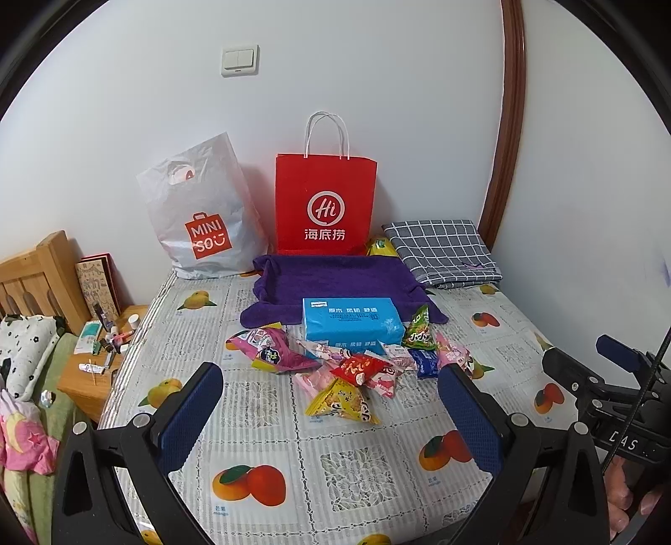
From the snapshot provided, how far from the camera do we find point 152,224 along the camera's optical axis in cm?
47.3

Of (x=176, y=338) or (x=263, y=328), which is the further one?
(x=176, y=338)

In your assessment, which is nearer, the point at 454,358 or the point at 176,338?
the point at 454,358

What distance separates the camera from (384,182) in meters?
0.655

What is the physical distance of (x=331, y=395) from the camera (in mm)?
284

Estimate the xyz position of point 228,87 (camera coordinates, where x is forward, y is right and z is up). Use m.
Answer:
(0.431, -0.244, 0.483)

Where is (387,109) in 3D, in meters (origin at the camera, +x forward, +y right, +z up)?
(0.533, 0.143, 0.468)

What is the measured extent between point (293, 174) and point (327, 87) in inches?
10.03

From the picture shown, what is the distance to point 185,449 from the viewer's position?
66 mm

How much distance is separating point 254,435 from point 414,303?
0.365m

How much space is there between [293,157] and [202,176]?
0.192 metres

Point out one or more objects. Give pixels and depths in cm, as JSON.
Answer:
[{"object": "blue tissue pack", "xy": [350, 323], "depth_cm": 38.5}]

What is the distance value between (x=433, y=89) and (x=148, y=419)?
2.671ft

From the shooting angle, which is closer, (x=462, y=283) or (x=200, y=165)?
(x=200, y=165)

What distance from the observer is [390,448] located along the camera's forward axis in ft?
0.886

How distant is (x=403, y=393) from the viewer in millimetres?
342

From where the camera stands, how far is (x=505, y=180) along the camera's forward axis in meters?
0.647

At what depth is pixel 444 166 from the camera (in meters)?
0.650
